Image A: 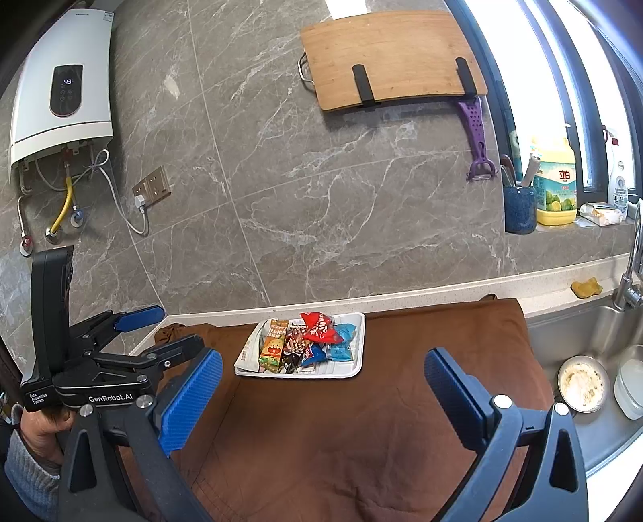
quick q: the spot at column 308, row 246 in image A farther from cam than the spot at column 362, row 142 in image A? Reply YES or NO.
YES.
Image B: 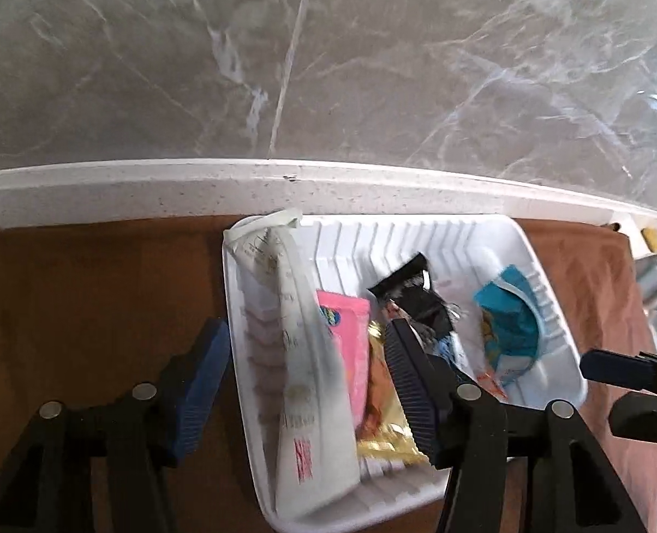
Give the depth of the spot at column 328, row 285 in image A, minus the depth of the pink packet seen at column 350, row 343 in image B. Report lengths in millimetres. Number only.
391
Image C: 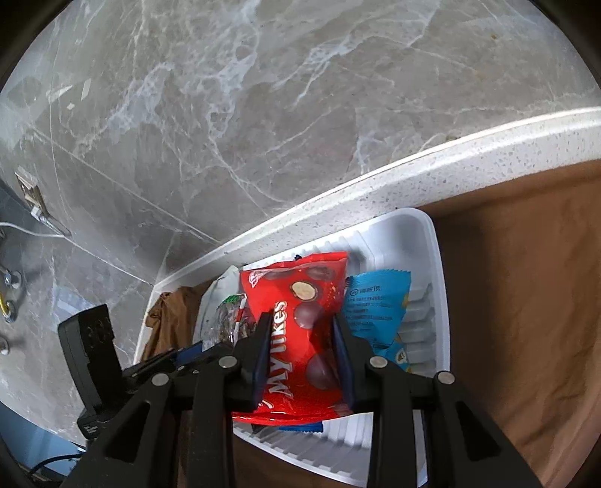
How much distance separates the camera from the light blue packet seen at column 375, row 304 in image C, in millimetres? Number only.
140
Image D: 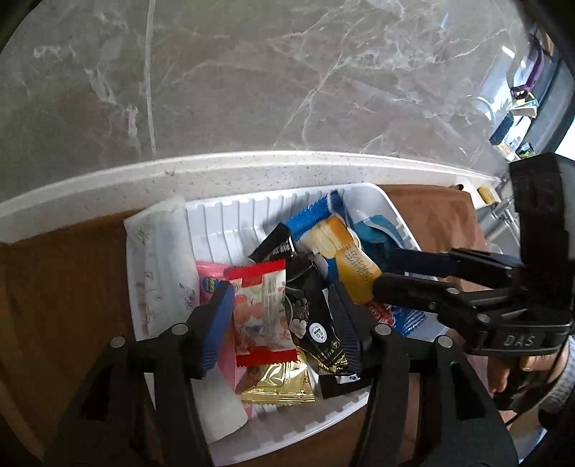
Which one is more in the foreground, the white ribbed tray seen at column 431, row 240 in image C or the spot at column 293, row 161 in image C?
white ribbed tray seen at column 431, row 240 in image C
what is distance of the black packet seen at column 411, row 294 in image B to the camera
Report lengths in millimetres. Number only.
215
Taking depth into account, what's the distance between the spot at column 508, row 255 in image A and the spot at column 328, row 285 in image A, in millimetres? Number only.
456
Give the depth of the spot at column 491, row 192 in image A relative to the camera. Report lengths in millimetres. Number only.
413
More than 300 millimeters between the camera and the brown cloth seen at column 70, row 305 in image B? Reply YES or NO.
NO.
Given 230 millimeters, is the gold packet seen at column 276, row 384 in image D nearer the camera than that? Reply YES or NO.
YES.
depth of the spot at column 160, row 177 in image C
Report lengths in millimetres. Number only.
192
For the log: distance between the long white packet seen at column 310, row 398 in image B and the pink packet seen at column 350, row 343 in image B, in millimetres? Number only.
65
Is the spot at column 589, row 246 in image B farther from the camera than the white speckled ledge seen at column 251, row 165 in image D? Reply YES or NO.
YES.
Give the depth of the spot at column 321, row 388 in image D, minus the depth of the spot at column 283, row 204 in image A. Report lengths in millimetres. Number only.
-394
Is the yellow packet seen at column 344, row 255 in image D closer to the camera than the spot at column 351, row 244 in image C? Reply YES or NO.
YES.
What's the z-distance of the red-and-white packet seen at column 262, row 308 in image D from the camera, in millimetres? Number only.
136
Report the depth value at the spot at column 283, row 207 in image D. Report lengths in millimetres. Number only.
219
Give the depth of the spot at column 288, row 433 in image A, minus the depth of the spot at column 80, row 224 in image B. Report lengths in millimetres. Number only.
163
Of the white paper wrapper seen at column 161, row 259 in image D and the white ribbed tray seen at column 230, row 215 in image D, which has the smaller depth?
white paper wrapper
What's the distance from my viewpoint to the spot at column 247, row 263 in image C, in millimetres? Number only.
303
